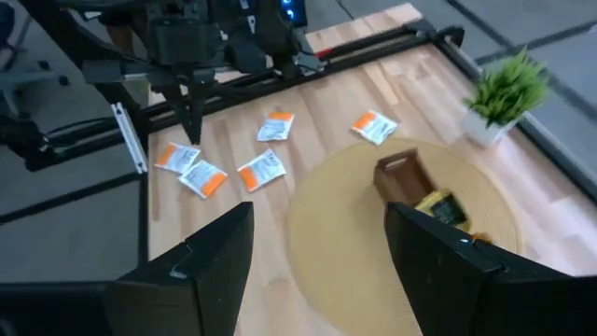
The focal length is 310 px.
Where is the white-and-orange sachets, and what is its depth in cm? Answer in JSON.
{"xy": [263, 170], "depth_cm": 60.1}
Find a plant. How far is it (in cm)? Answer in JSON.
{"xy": [506, 89], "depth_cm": 46.4}
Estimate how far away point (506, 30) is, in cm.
198.1
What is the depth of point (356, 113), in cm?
65.3
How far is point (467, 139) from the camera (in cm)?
57.7
